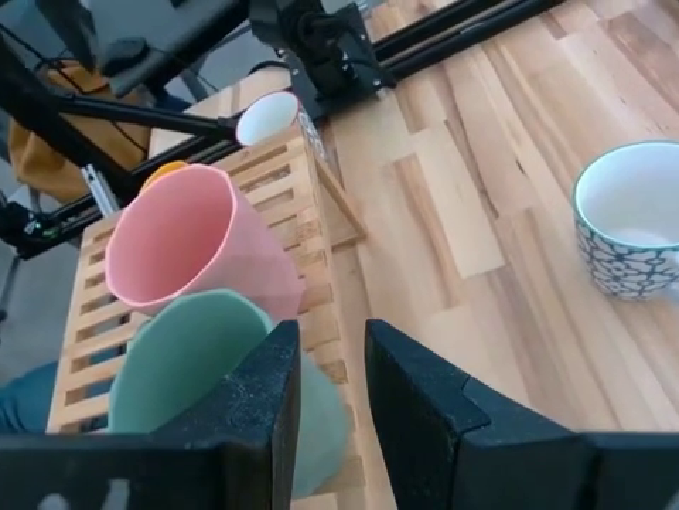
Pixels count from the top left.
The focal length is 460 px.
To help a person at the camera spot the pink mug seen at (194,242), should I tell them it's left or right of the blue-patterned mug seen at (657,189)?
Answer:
left
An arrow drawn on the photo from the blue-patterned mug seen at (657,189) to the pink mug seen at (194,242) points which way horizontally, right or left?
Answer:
left
